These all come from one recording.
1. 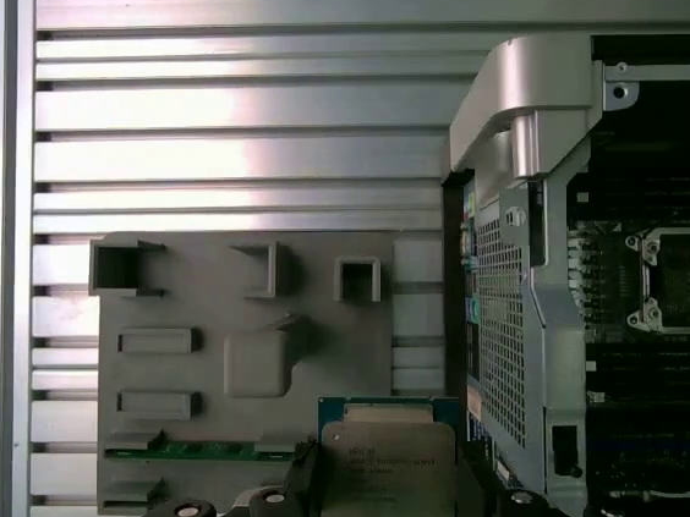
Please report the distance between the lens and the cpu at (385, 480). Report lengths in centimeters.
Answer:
14.9cm
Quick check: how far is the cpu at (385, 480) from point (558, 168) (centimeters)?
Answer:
14.6cm
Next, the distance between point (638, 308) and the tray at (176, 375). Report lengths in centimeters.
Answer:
33.6cm
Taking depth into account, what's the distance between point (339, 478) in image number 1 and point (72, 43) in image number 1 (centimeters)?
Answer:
39.5cm
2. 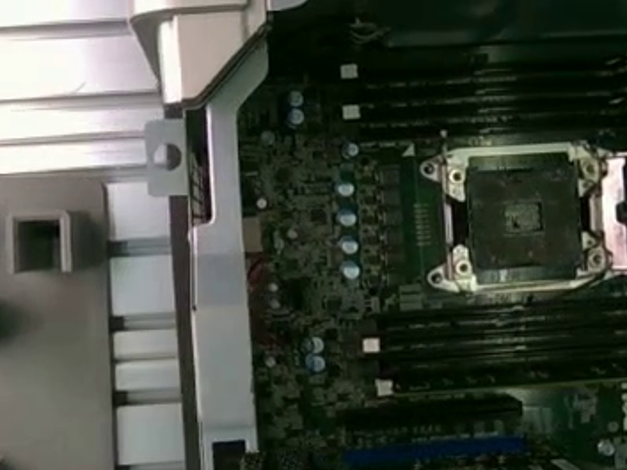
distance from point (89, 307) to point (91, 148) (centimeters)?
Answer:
8.5cm
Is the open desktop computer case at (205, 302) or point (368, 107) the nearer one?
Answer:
the open desktop computer case at (205, 302)
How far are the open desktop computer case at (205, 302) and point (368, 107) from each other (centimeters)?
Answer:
18.4cm
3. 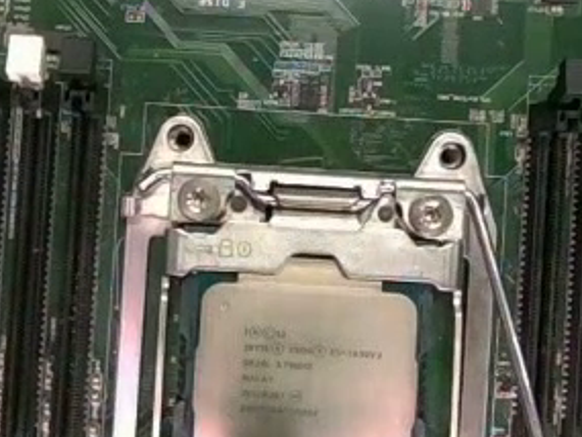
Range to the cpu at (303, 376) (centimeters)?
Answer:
16.2cm
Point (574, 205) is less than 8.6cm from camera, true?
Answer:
no
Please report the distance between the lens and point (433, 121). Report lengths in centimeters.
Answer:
17.0cm
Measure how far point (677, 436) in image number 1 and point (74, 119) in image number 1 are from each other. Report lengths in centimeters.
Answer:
50.4cm
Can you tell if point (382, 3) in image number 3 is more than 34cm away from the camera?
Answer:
no
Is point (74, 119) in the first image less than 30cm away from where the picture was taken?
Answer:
no
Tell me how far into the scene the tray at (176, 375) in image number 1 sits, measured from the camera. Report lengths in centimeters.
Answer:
36.0cm
